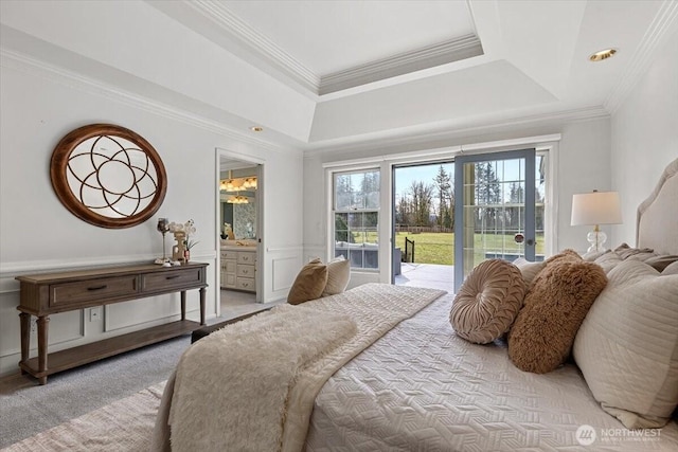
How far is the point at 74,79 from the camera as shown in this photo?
2.76 meters

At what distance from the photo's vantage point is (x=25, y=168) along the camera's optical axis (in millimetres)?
2545

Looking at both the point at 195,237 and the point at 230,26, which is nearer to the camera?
the point at 230,26

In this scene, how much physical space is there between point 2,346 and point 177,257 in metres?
1.42

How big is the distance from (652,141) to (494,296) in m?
2.02

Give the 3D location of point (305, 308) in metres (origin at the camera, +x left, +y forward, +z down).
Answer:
(0.20, 1.90, 0.48)

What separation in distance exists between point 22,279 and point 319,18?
9.99 ft

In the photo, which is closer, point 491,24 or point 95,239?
point 491,24

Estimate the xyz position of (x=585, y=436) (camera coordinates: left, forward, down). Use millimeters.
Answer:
(-605, 798, 517)

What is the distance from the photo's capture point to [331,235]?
209 inches

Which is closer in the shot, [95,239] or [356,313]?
[356,313]

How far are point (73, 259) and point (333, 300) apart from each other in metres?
2.33

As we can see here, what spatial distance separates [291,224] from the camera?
5.33m

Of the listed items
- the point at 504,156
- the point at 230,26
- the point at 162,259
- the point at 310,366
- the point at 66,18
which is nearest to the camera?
the point at 310,366

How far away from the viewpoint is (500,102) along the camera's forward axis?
11.3 feet

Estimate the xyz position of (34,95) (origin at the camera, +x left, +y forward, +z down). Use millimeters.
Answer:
(2416, 2578, -1034)

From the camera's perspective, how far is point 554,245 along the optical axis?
3.76 meters

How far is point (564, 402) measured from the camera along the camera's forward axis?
95cm

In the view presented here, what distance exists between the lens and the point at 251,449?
1080 millimetres

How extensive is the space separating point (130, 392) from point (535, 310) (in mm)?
2537

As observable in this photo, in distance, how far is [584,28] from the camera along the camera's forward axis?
79.0 inches

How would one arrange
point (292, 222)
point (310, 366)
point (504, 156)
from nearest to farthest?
point (310, 366) → point (504, 156) → point (292, 222)

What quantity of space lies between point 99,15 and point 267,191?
280cm
